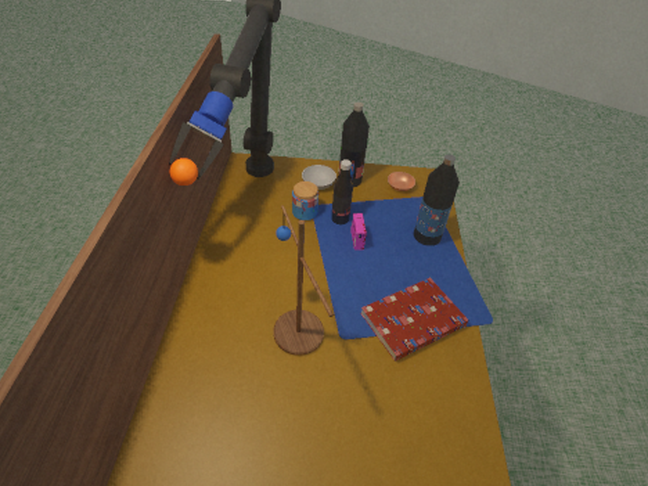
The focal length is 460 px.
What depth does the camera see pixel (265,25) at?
1.32m.
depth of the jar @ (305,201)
1.47m.
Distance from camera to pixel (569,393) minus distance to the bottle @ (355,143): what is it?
0.57m.
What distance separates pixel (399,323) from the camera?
1.25m.
